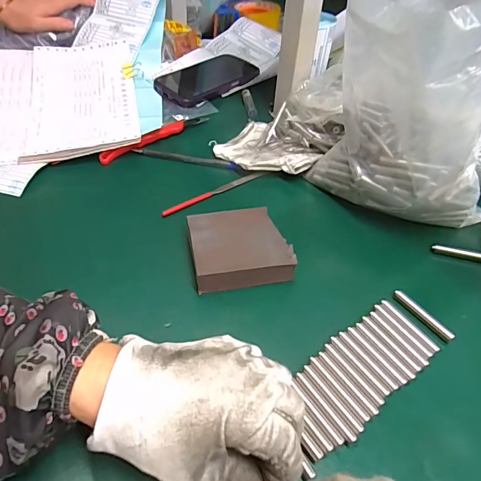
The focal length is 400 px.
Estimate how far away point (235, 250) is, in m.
0.337
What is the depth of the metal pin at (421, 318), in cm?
30.8
